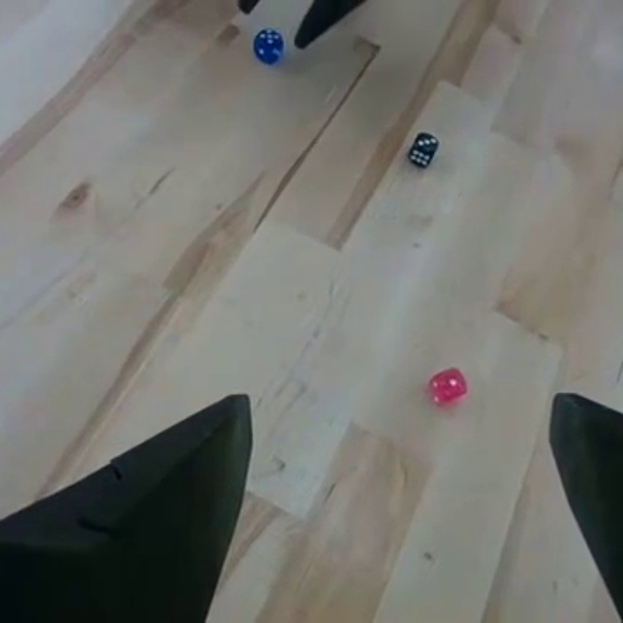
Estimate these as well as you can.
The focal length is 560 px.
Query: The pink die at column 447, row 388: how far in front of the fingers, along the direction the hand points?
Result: Looks like 5.6 in.
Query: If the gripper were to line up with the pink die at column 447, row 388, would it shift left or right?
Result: Easy: right.
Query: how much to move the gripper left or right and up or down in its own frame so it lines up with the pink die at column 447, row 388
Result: The gripper should go 1.3 in to the right and 2.6 in down.
